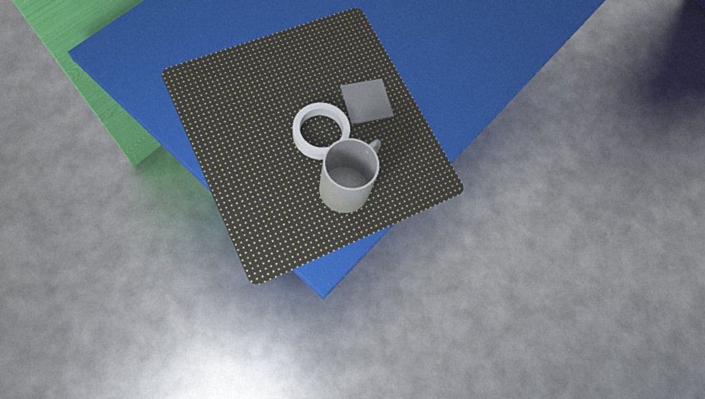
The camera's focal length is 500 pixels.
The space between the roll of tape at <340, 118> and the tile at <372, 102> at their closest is 0.009 m.
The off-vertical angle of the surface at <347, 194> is 0 deg.
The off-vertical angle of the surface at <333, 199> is 0 deg.
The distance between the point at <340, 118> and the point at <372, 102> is 0.079 m.
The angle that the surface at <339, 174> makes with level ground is 0 deg.
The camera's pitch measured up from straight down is 21 deg.
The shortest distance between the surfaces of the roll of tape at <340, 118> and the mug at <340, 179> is 0.019 m.
